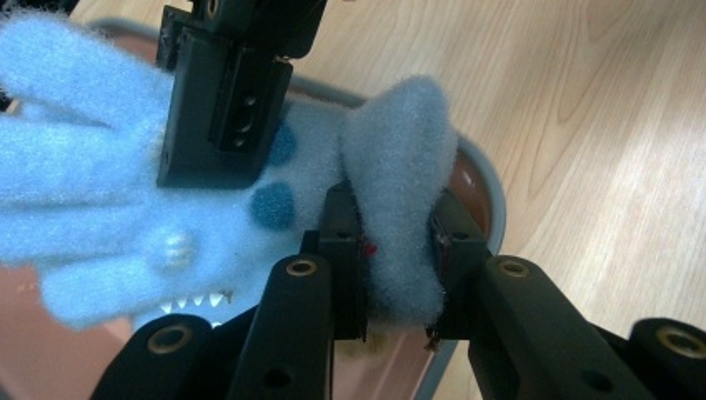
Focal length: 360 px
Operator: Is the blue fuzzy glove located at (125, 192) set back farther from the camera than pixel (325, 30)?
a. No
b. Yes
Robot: a
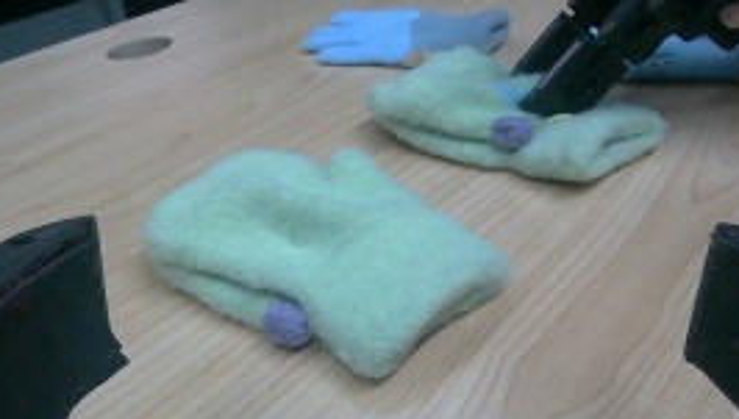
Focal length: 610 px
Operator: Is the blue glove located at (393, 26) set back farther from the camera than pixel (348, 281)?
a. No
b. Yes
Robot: b
